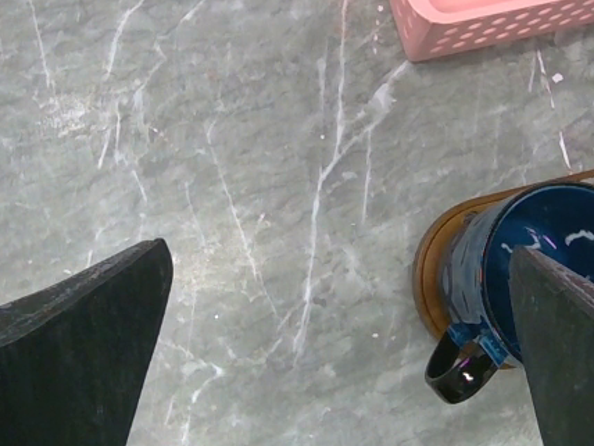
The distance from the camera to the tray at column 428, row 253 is 34.1 cm.
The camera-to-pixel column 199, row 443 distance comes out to 35.7 cm.
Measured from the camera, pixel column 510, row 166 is 37.6 cm away.
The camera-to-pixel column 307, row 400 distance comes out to 36.0 cm.
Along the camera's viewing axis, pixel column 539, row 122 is 37.9 cm out.
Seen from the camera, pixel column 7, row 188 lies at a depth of 36.8 cm.
